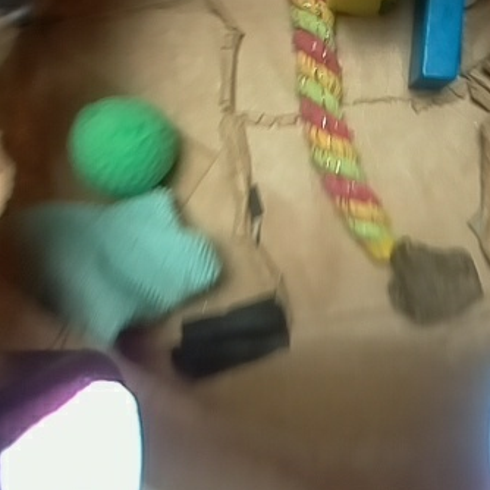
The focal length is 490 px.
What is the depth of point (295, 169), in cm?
22.1
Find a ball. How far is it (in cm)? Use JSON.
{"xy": [123, 143], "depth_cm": 18.9}
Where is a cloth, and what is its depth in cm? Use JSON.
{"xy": [128, 261], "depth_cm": 19.3}
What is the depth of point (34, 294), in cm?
18.3
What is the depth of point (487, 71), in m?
0.21
